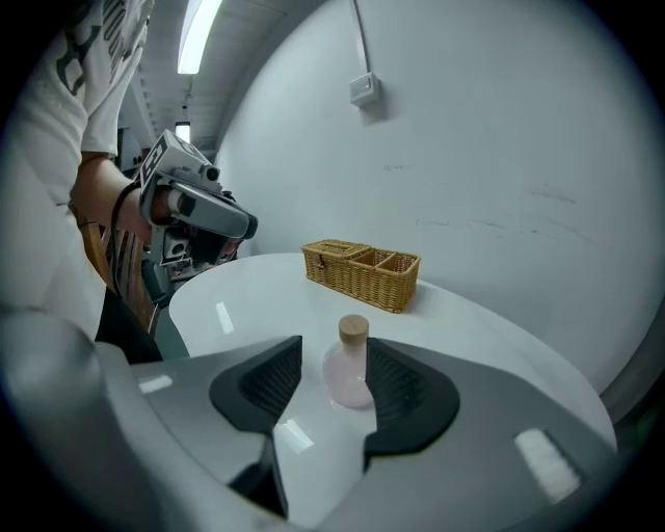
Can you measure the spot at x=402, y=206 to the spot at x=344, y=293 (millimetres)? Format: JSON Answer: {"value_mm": 305}
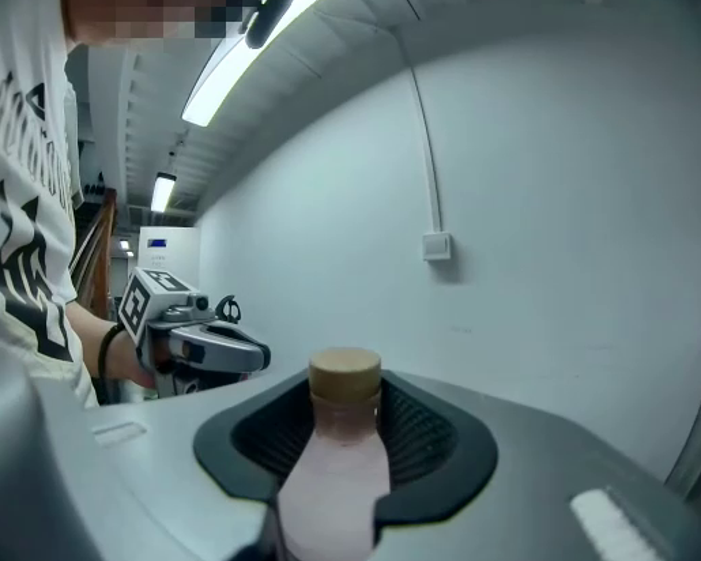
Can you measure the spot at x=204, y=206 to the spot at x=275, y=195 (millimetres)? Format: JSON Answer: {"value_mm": 2134}
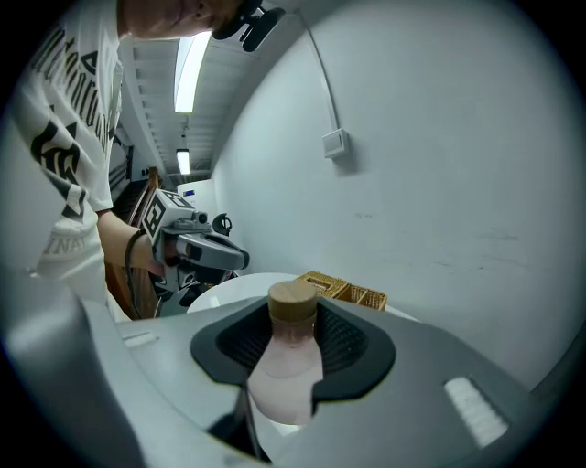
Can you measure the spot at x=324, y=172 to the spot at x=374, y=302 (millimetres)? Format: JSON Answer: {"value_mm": 527}
